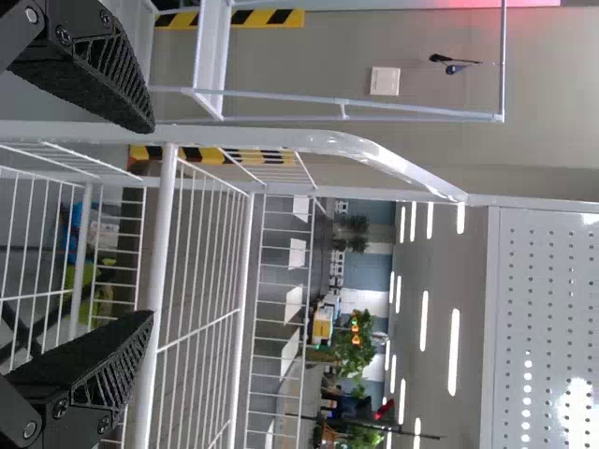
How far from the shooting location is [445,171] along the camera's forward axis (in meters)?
1.60

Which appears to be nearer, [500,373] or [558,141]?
[500,373]

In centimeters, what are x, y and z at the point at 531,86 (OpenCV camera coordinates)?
(94.1, -54.6, 147.5)

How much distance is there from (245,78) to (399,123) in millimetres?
725

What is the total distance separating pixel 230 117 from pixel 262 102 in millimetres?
166

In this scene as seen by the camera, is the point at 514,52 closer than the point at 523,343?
No

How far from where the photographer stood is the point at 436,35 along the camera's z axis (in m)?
1.56

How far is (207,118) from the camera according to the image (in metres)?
1.67

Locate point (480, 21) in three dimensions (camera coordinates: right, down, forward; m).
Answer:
(0.768, -0.842, 1.538)

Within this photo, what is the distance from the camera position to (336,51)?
1.63 metres

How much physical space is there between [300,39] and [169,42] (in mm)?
647

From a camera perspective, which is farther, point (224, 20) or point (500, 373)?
point (224, 20)

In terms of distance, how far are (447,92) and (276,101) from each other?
0.73 meters

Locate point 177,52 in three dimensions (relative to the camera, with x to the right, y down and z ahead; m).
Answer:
(-0.585, -0.811, 1.760)

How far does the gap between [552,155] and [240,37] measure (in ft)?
4.72

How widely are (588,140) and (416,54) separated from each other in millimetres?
758

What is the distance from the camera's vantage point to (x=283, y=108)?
5.377 ft

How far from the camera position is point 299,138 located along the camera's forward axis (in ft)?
0.97

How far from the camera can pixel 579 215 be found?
492mm

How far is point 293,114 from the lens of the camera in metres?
1.62

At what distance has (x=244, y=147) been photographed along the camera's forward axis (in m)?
0.30
